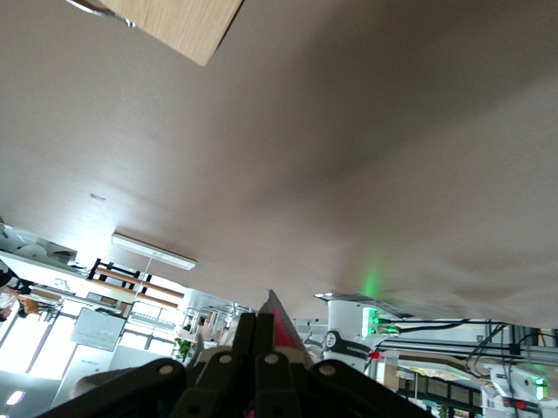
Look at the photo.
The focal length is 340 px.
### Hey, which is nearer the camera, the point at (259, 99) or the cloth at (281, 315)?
cloth at (281, 315)

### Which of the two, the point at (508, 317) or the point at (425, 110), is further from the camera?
point at (508, 317)

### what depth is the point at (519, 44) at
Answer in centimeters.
22.3

